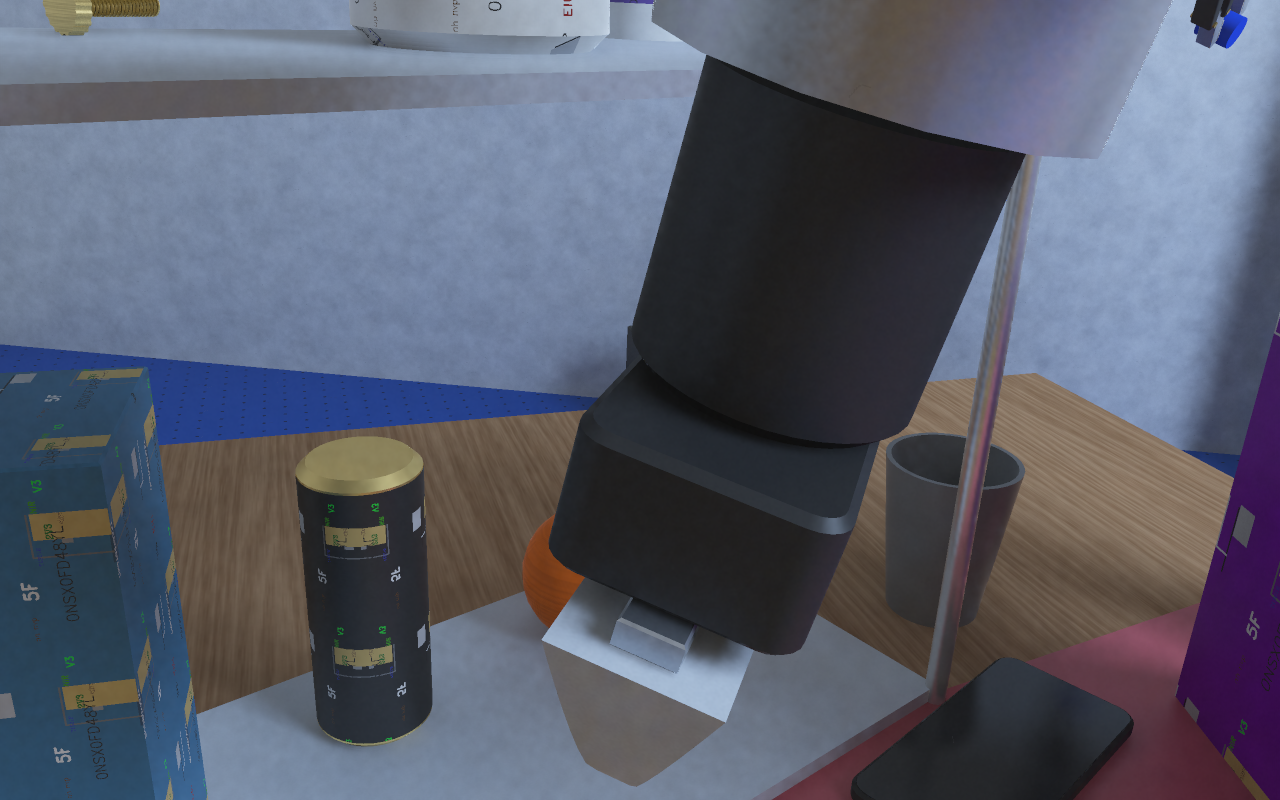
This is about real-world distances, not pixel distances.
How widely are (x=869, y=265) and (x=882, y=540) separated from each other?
566 millimetres

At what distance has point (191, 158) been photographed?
2.885 metres

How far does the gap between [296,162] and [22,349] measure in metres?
1.083

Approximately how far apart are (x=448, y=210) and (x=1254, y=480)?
2541 millimetres

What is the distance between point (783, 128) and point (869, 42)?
0.070ft

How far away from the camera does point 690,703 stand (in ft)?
0.540

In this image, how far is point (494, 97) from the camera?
271 mm

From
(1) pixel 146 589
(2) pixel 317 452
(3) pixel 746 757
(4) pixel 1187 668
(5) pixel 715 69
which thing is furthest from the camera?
(4) pixel 1187 668

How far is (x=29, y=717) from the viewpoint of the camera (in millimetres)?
290

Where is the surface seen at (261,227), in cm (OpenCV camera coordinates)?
(-105.3, -48.0, 292.9)

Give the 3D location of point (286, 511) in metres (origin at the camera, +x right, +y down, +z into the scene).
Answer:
(-0.235, 0.074, 0.701)

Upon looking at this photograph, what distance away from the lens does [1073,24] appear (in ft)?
0.435

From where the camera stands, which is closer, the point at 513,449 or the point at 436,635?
the point at 436,635

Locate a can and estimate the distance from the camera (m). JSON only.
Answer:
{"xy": [366, 587], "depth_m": 0.444}

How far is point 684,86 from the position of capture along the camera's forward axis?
1.017 ft

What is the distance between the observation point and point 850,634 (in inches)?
22.73

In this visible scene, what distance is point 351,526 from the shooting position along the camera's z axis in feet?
1.418
